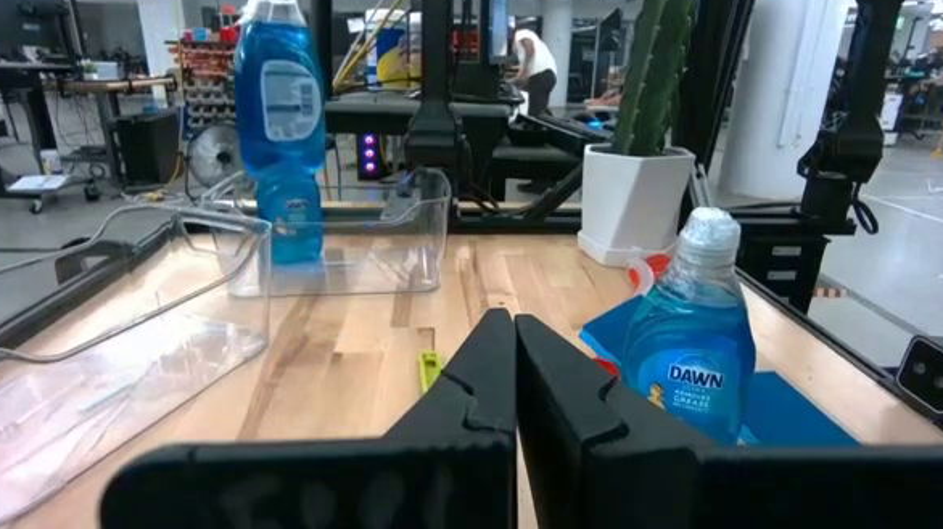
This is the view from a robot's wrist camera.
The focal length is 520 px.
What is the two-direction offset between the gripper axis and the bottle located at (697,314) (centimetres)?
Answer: Right by 11.4 centimetres / down by 7.9 centimetres.
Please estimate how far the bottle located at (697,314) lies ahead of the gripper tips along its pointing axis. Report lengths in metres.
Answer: Around 0.161 metres.
